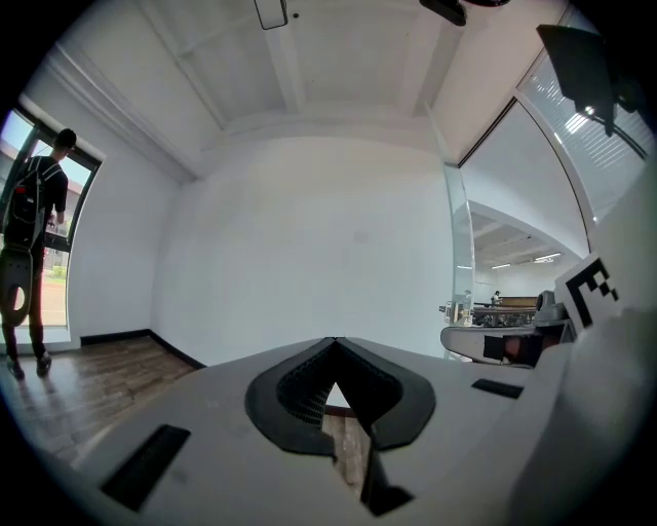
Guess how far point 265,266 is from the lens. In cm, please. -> It's roughly 115.2 cm from the lens.
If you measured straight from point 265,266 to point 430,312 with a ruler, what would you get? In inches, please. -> It comes to 52.3 in.
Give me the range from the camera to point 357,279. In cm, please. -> Estimated at 110.8 cm.
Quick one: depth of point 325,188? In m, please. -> 1.232 m or so.
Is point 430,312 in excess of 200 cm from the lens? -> No.
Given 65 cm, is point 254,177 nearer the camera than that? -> No.
